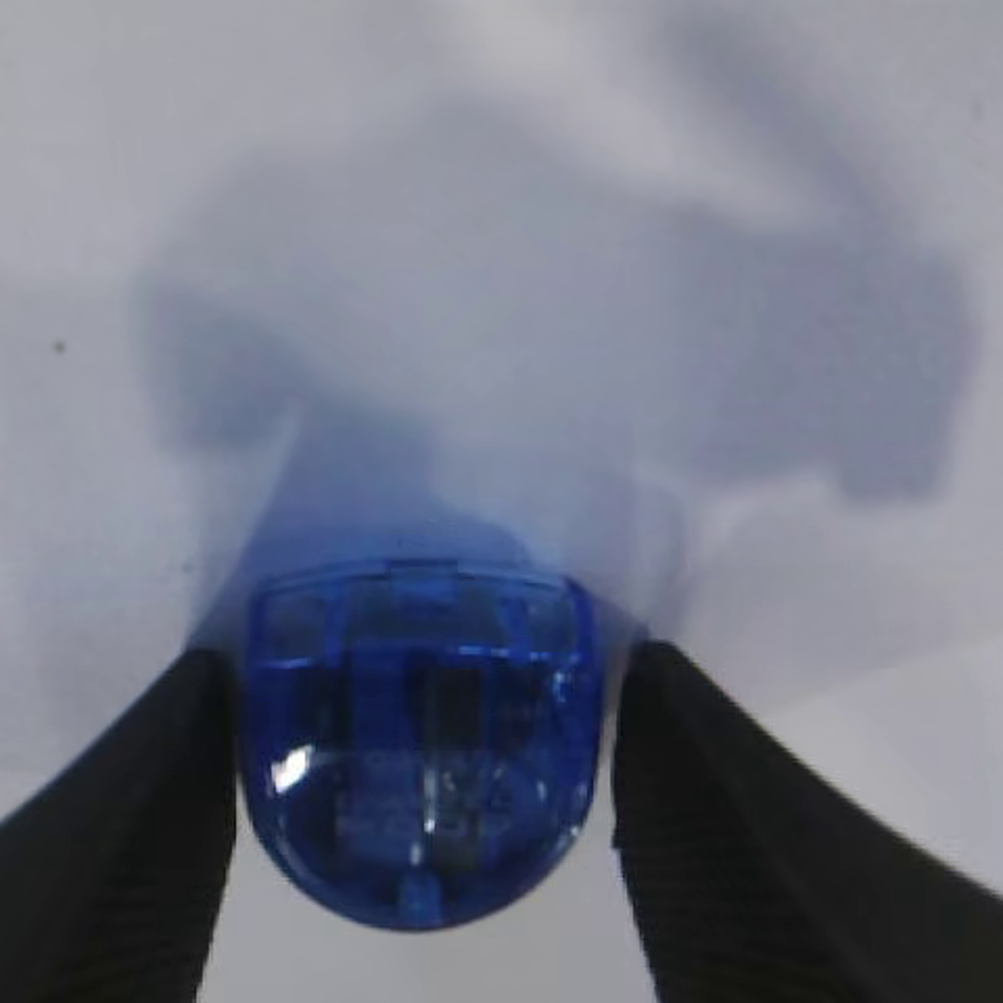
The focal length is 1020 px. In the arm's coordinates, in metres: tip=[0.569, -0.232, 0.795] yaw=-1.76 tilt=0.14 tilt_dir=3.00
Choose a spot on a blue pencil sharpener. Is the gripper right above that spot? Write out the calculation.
Blue pencil sharpener: pixel (421, 736)
Spot straight below the gripper: (418, 676)
Error right in the image ≈ -0.001 m
Error up in the image ≈ 0.009 m, after correcting for the viewing angle (in raw pixels, the point is below the landing spot)
Image right, in the arm's axes = (cos(yaw), sin(yaw)) = (cos(-1.76), sin(-1.76)) = (-0.188, -0.982)
Image up, in the arm's axes = (-sin(yaw), cos(yaw)) = (0.982, -0.188)
Move = error right × image right + error up × image up = -0.001 × (-0.188, -0.982) + 0.009 × (0.982, -0.188) = (0.009, -0.001) m
Goal = tip + move = (0.569, -0.232) + (0.009, -0.001) = (0.578, -0.233) m
Length of the move = √(0.009² + (-0.001)²) = 0.009 m
Lined up (within 0.02 m)? 0.009 < 0.02, so yes
